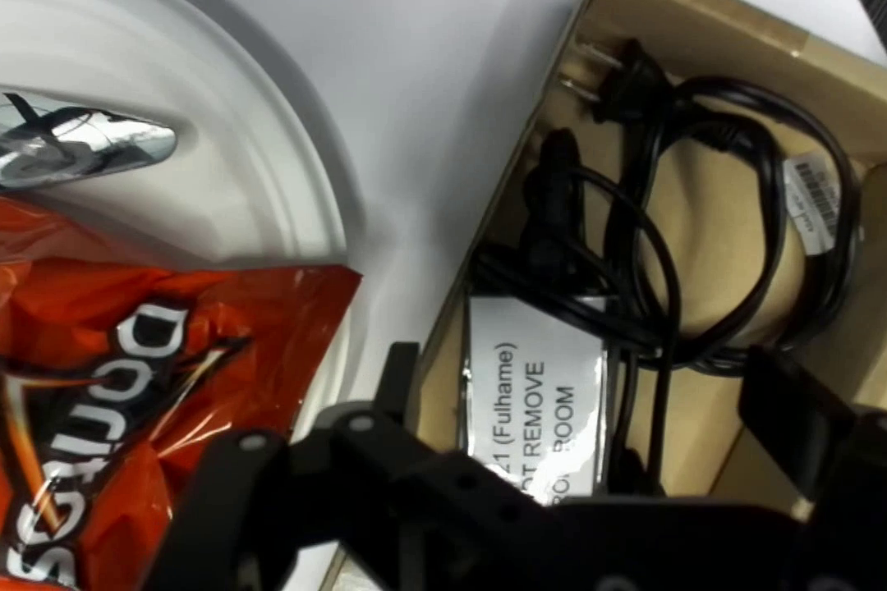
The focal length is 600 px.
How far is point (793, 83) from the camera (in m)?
0.181
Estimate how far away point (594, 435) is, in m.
0.187
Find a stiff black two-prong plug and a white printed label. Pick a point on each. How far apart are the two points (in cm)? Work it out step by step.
Stiff black two-prong plug: at (633, 87), depth ~ 19.4 cm
White printed label: at (536, 386), depth ~ 18.3 cm
Gap in the image plane ~ 10.0 cm
Depth gap = 19.4 - 18.3 = 1.1 cm
Total distance = sqrt(gap in the image plane**2 + depth gap**2) = sqrt(10.0**2 + 1.1**2) = 10.1 cm
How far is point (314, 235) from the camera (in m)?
0.196
